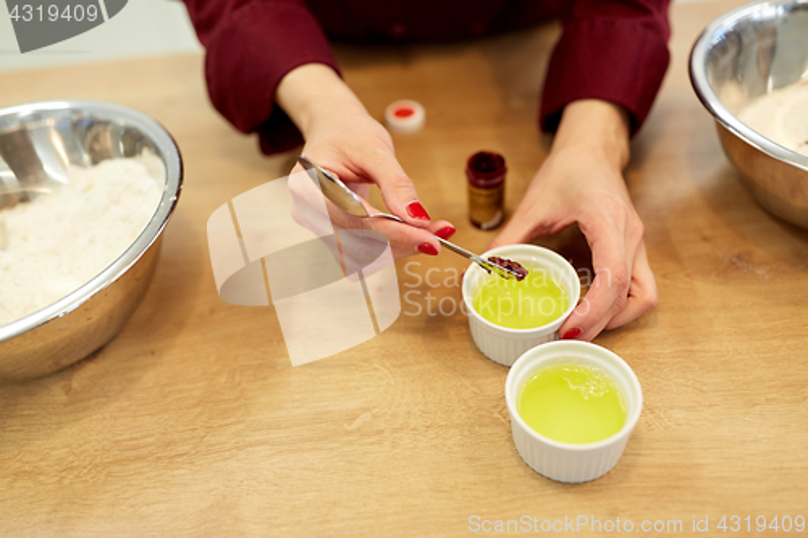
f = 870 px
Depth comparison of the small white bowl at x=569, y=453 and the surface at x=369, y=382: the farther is the surface at x=369, y=382.
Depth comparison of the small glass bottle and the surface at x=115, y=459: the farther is the small glass bottle.
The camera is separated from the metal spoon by 498 mm.
